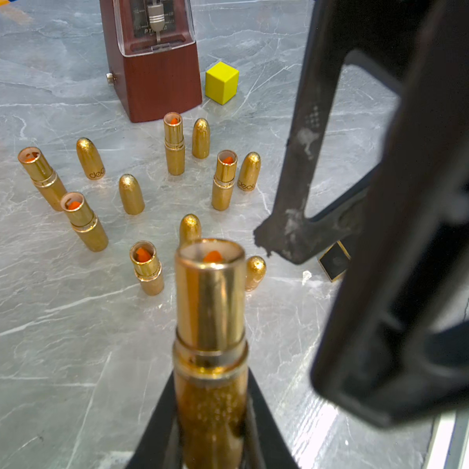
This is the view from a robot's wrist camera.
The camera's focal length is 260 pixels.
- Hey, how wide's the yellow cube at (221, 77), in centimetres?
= 3.9
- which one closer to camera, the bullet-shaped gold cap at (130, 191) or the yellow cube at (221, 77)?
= bullet-shaped gold cap
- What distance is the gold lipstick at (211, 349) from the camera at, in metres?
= 0.058
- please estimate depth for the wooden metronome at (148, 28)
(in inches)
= 10.0
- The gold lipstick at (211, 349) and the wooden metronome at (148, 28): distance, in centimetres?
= 29.3
